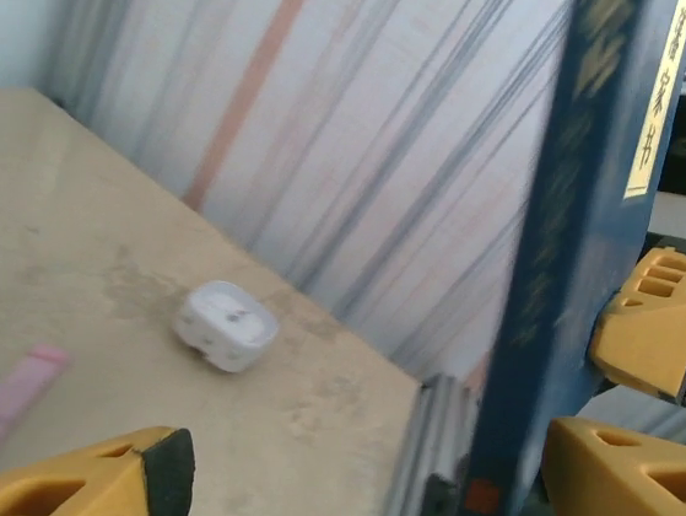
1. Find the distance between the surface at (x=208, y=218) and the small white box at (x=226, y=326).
about 0.323 metres
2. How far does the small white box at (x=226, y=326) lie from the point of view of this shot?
about 0.477 metres
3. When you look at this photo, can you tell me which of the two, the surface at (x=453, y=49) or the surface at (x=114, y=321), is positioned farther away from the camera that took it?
the surface at (x=453, y=49)
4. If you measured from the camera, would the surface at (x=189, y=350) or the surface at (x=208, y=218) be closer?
the surface at (x=189, y=350)
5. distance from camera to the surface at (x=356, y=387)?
about 0.590 metres
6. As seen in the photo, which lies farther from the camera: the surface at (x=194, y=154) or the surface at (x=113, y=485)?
the surface at (x=194, y=154)
